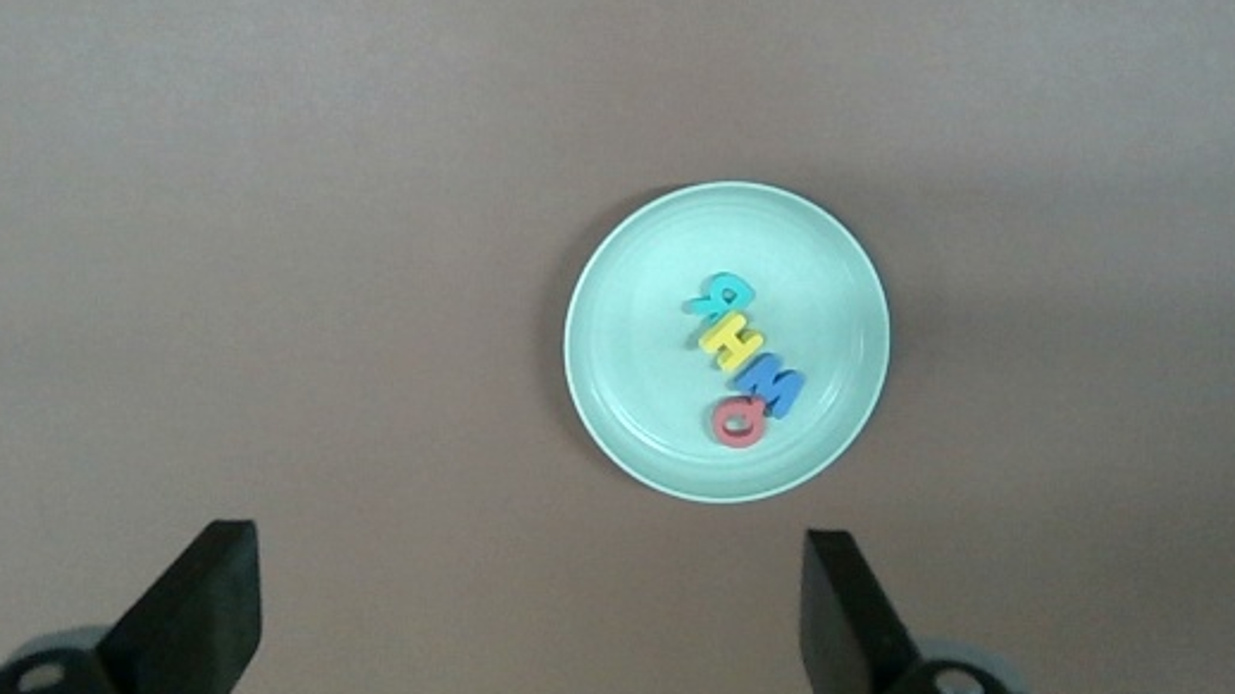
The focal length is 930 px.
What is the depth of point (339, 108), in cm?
56.0
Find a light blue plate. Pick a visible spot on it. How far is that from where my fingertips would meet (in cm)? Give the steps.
Where the fingertips would meet: pixel (533, 574), depth ≈ 16.4 cm
Light blue plate: pixel (644, 387), depth ≈ 58.4 cm
Forward = object depth − fingertip depth = 58.4 − 16.4 = 42.0 cm
Right of the fingertips ≈ 4.4 cm
Down from the fingertips ≈ 4.0 cm
Straight-line distance = √(forward² + right² + down²) = √(42.0² + 4.4² + 4.0²) = 42.4 cm
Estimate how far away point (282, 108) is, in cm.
55.9
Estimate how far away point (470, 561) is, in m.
0.598
